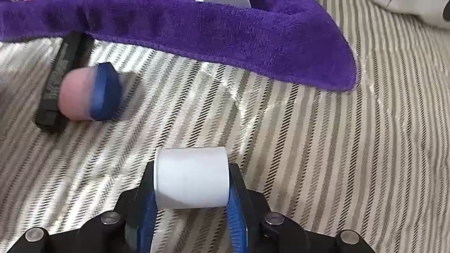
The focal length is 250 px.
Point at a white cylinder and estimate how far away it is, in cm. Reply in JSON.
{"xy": [188, 177], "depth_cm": 10.1}
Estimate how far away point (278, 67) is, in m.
0.145
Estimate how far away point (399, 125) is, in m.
0.133
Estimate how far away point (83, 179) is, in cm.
13.1
